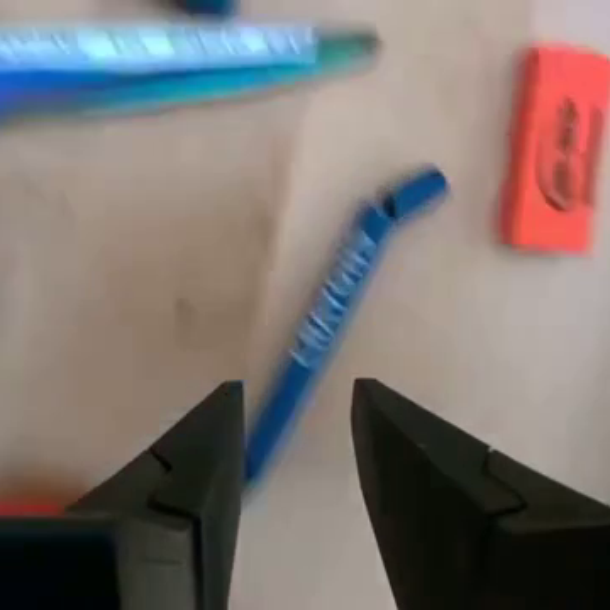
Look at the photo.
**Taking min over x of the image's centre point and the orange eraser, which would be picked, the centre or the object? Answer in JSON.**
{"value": "the centre"}

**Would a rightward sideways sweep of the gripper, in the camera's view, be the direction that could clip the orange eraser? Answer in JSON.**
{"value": "yes"}

